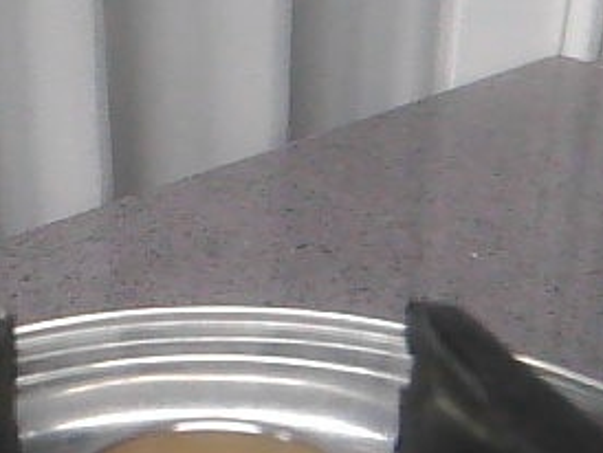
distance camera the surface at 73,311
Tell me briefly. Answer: From the lens, the surface at 73,311 is about 0.488 metres away.
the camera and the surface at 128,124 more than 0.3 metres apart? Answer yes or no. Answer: Yes
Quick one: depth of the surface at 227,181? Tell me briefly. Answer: The camera is separated from the surface at 227,181 by 0.611 metres.
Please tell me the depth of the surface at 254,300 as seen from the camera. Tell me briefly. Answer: The surface at 254,300 appears at a camera distance of 0.504 metres.
